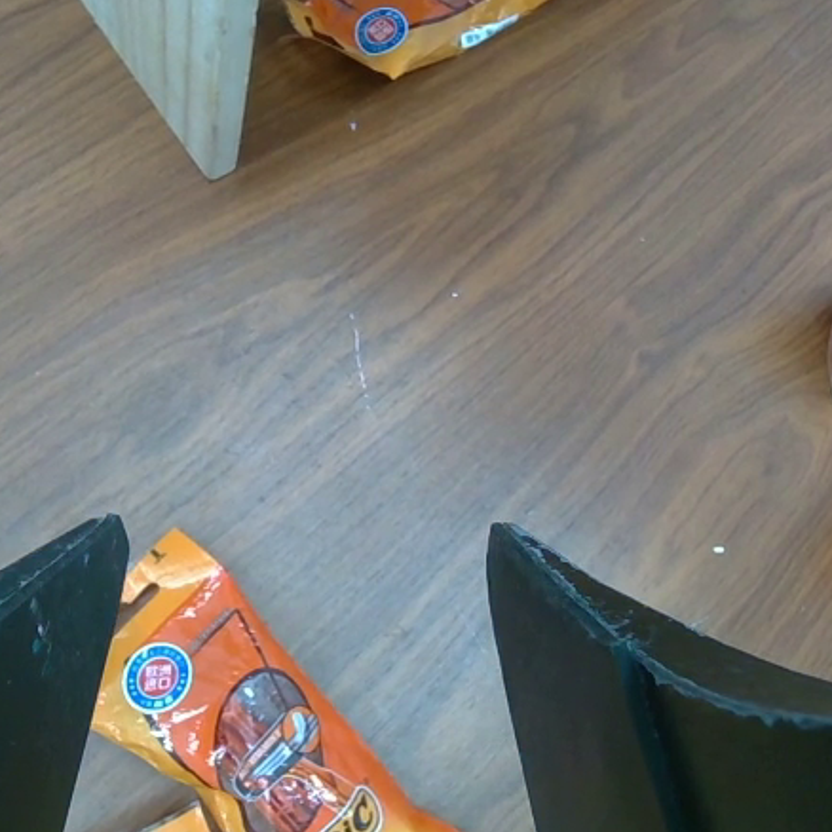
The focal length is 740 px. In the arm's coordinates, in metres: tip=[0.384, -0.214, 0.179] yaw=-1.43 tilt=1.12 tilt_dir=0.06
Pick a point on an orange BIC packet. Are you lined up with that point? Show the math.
Orange BIC packet: at (204, 696)
Spot straight below the gripper: (250, 582)
Error right in the picture ≈ -0.017 m
Error up in the picture ≈ -0.042 m
Picture right, in the arm's axes = (cos(yaw), sin(yaw)) = (cos(-1.43), sin(-1.43)) = (0.140, -0.990)
Picture up, in the arm's axes = (-sin(yaw), cos(yaw)) = (0.990, 0.140)
Move = error right × picture right + error up × picture up = -0.017 × (0.140, -0.990) + (-0.042) × (0.990, 0.140) = (-0.044, 0.011) m
New position = tip + move = (0.384, -0.214) + (-0.044, 0.011) = (0.340, -0.203) m
Length of the move = √((-0.044)² + 0.011²) = 0.045 m
Lined up (within 0.02 m)? 0.045 ≥ 0.02, so no
